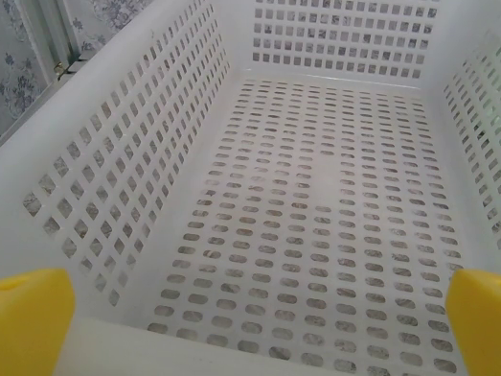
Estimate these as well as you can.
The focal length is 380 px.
how far is the hand from the white basket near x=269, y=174 at the finger tips
Give it in inches. 7.2
